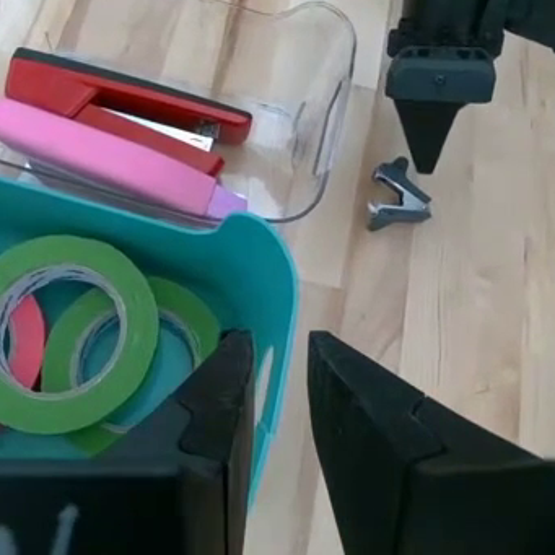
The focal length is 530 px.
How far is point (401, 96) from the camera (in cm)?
28.3
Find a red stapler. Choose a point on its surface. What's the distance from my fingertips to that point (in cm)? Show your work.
Where the fingertips would meet: at (284, 359), depth ≈ 11.0 cm
Red stapler: at (88, 93), depth ≈ 37.3 cm
Ahead = object depth - fingertip depth = 37.3 - 11.0 = 26.3 cm
Right of the fingertips ≈ -11.4 cm
Down from the fingertips ≈ -14.2 cm
Straight-line distance = √(ahead² + right² + down²) = √(26.3² + (-11.4)² + (-14.2)²) = 32.0 cm
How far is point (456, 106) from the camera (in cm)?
32.4
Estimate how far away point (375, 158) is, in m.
0.43
